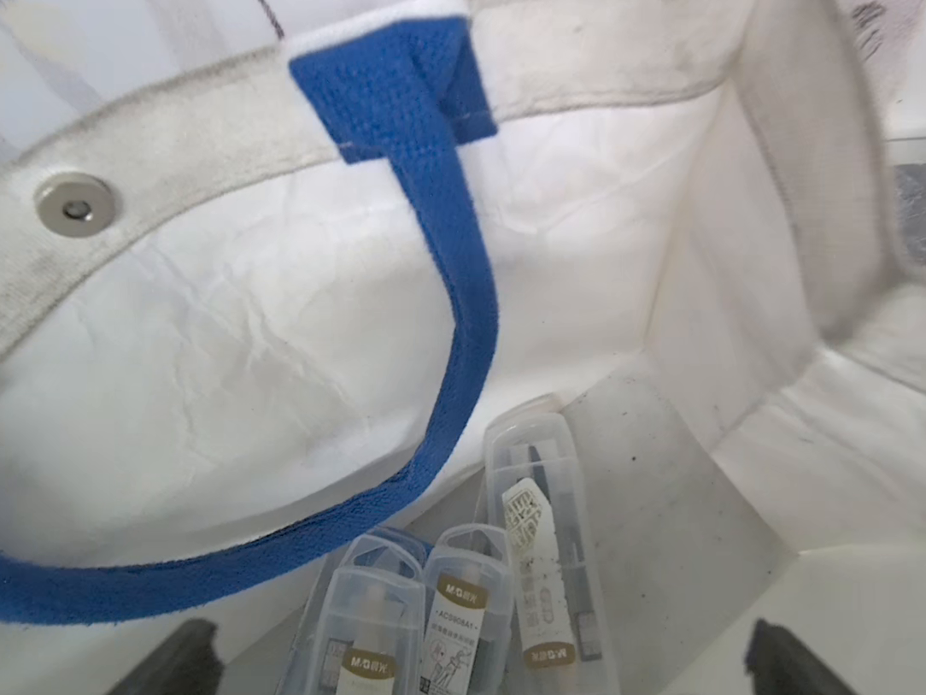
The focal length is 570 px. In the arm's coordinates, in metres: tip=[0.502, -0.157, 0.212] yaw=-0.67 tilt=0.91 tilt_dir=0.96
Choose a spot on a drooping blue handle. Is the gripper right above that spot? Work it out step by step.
Drooping blue handle: pixel (471, 368)
Spot straight below the gripper: (513, 627)
Offset right in the image ≈ -0.011 m
Offset up in the image ≈ 0.079 m
Image right, in the arm's axes = (cos(yaw), sin(yaw)) = (cos(-0.67), sin(-0.67)) = (0.784, -0.621)
Image up, in the arm's axes = (-sin(yaw), cos(yaw)) = (0.621, 0.784)
Move = offset right · image right + offset up · image up = -0.011 · (0.784, -0.621) + 0.079 · (0.621, 0.784) = (0.040, 0.069) m
New position = tip + move = (0.502, -0.157) + (0.040, 0.069) = (0.542, -0.088) m
Distance to move = √(0.040² + 0.069²) = 0.080 m
Lined up (within 0.02 m)? 0.080 ≥ 0.02, so no
